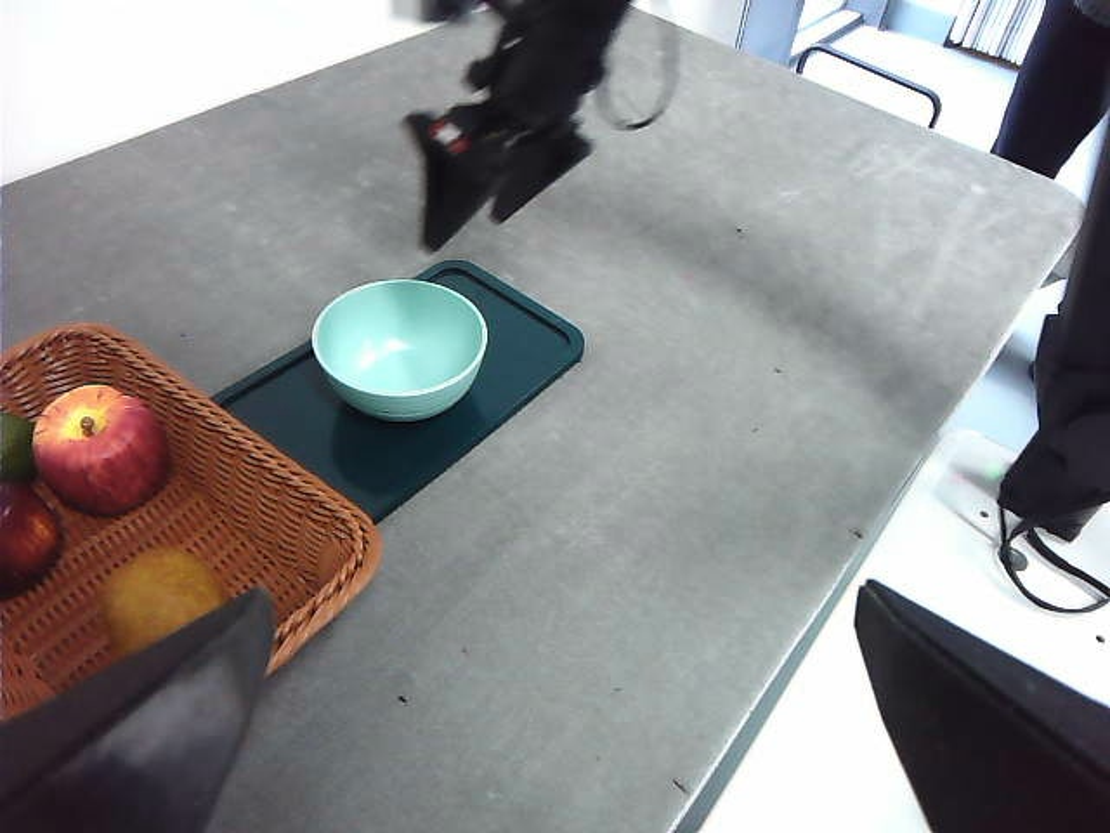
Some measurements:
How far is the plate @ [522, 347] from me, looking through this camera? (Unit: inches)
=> about 25.4 in
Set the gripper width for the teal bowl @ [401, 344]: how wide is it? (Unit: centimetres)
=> about 12.0 cm
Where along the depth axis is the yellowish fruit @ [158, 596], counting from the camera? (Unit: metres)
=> about 0.410 m
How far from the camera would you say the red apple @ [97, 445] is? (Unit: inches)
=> about 17.8 in
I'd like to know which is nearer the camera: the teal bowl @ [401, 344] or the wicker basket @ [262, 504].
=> the wicker basket
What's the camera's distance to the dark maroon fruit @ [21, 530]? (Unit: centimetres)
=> about 43.3 cm
